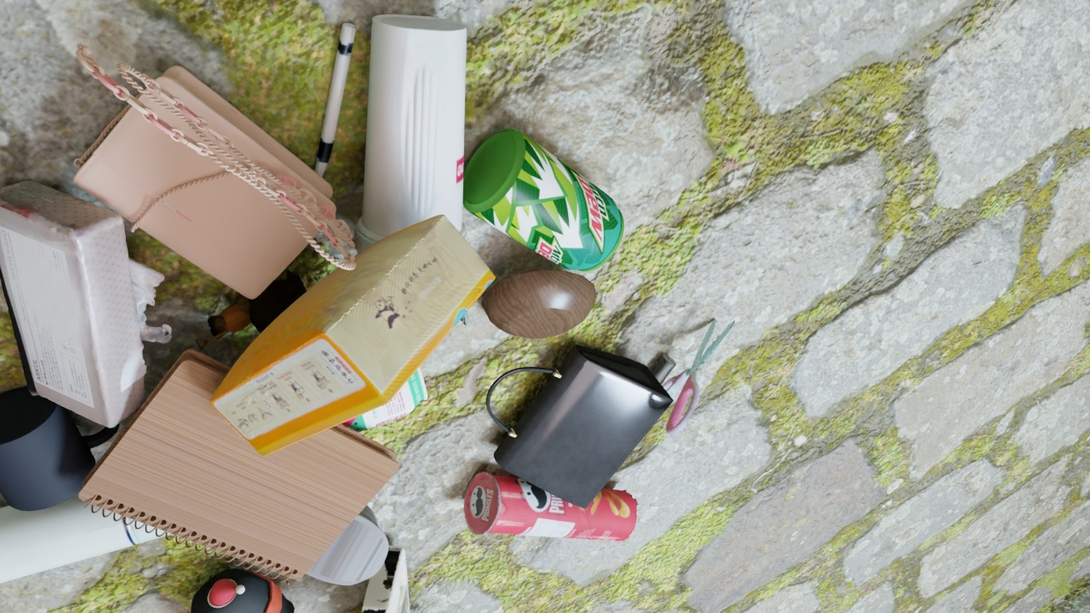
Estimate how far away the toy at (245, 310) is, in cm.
67.5
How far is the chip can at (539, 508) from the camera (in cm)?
98.5
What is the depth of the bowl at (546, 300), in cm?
78.8
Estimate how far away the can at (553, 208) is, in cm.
72.1
